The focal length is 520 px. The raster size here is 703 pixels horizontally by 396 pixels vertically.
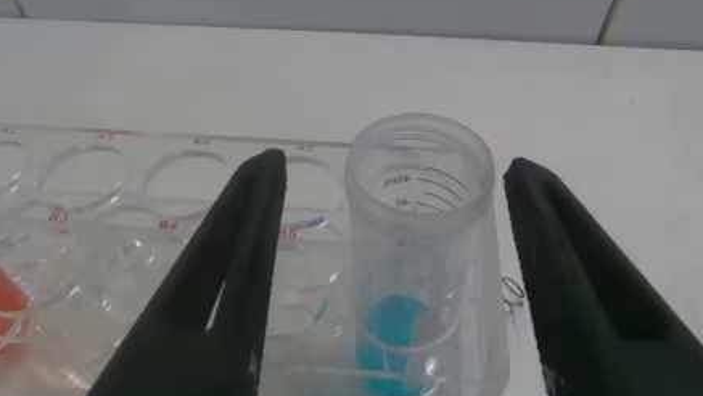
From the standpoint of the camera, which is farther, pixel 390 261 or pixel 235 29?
pixel 235 29

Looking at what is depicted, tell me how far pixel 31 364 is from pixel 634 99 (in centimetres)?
33.4

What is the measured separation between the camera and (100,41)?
347mm

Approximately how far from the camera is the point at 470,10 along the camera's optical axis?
330 millimetres

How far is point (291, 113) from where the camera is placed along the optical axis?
11.83 inches

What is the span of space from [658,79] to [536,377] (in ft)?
0.714

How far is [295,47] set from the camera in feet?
1.118

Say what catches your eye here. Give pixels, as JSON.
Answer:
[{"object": "rack", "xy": [82, 221]}]

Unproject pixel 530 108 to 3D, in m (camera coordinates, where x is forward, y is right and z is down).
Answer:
(0.301, 0.103, -0.052)

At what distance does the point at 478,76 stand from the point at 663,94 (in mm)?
109

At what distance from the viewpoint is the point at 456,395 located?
0.195m

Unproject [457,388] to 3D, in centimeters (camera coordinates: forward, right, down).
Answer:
(19.7, 4.0, 7.2)

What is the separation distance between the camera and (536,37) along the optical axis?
341mm

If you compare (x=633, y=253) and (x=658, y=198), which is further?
(x=658, y=198)

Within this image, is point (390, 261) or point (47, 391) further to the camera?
point (47, 391)

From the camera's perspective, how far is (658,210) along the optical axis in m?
0.252

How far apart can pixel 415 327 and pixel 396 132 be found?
0.172 ft

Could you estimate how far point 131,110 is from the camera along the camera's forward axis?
1.005 feet
